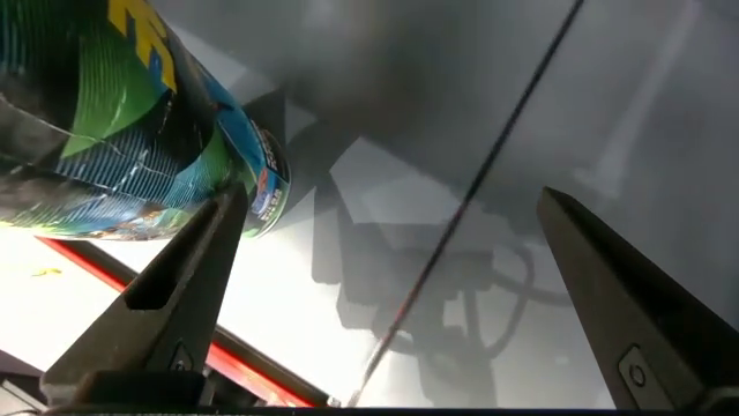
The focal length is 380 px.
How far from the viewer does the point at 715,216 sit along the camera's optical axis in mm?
200

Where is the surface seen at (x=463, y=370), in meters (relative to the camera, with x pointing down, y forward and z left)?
(0.082, 0.188, -0.048)

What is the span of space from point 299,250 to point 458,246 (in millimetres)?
84

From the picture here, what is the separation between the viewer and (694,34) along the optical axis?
20.6cm

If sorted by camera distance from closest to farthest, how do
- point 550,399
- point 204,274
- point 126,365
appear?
point 126,365, point 204,274, point 550,399

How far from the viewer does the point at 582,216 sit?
10.0cm

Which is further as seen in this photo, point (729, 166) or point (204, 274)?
point (729, 166)

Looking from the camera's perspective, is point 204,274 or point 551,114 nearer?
point 204,274

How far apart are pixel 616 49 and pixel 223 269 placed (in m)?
0.24

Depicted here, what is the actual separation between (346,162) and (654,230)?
16.8 cm

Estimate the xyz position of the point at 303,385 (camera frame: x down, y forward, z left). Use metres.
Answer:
(0.093, 0.196, 0.033)

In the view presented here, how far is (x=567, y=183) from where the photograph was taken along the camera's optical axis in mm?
204

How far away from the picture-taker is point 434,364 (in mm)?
188

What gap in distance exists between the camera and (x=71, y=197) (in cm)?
7.4

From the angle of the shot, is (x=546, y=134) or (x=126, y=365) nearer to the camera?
(x=126, y=365)

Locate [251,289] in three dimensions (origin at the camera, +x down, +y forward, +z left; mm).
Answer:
(43, 196, 60)

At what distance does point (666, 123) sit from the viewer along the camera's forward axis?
20.9cm

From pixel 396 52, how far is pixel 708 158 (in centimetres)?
18.1

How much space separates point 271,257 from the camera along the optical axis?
0.653 ft

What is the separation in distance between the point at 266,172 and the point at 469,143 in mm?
112

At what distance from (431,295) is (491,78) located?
126 millimetres

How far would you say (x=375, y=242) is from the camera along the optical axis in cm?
19.9

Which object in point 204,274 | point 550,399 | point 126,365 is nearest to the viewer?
point 126,365
